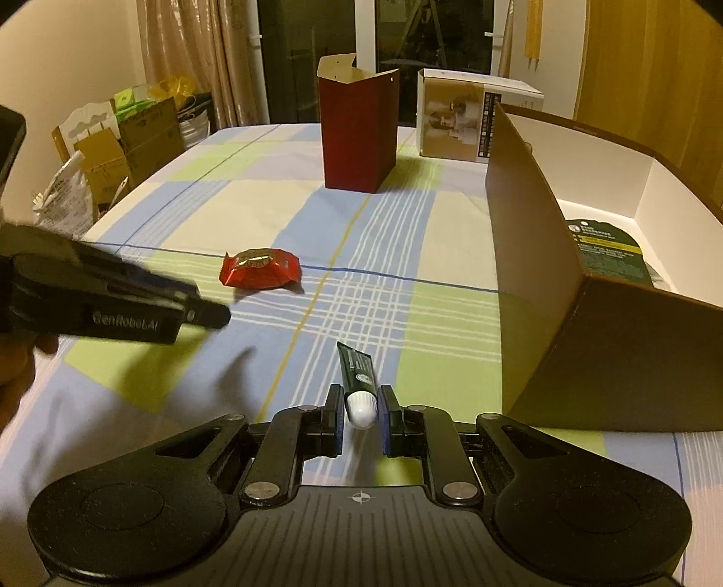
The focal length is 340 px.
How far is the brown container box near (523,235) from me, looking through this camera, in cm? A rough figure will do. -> The brown container box near (523,235) sits about 20 centimetres away.
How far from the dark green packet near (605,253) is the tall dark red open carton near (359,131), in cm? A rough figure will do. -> Around 28 centimetres.
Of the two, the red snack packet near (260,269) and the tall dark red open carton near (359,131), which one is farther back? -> The tall dark red open carton is the farther one.
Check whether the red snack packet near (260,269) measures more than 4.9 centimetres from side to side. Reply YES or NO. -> NO.
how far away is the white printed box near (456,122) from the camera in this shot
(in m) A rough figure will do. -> Estimated at 0.43 metres.
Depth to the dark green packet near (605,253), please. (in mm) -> About 240 millimetres.
